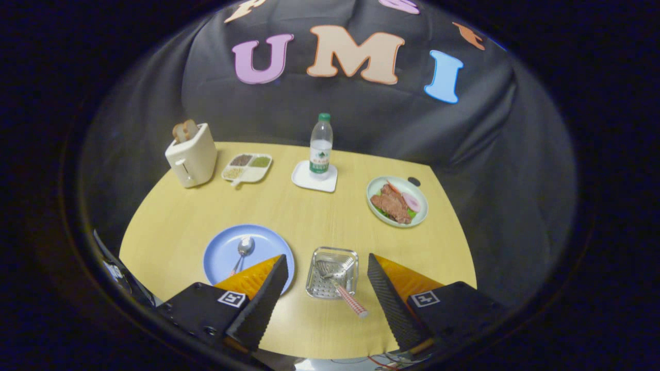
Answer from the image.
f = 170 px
What's the range from the camera to the point at x=292, y=280 in millimeters? No need to be exact. Don't use digits. two hundred ninety-eight millimetres
What's the range from the camera to the point at x=398, y=198 in millimeters? No need to be exact. Don't use digits. four hundred seventy millimetres
What's the range from the camera to the point at x=286, y=207 in millimeters? No need to be exact. Don't use digits. four hundred forty-two millimetres
What's the range from the camera to the point at x=389, y=147 in millimeters? No need to be exact. Don't use digits. six hundred eighty-five millimetres
What's the range from the camera to the point at x=396, y=232 in millimeters? No need to be exact. Don't use digits. four hundred twenty-three millimetres
